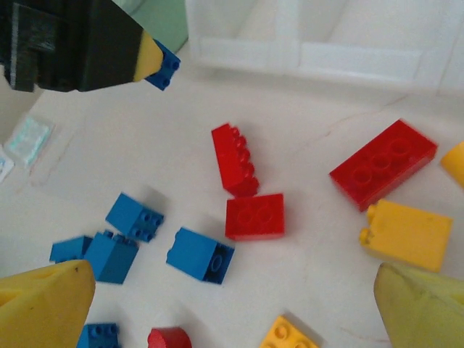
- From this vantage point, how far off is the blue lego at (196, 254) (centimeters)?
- About 22 cm.
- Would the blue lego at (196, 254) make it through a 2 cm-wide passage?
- No.
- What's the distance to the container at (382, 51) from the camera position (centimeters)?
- About 21 cm.
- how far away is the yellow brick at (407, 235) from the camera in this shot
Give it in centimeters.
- About 16 cm.
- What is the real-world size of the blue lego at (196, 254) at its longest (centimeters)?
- About 5 cm.
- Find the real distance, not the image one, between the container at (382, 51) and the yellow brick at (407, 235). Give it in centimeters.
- About 13 cm.
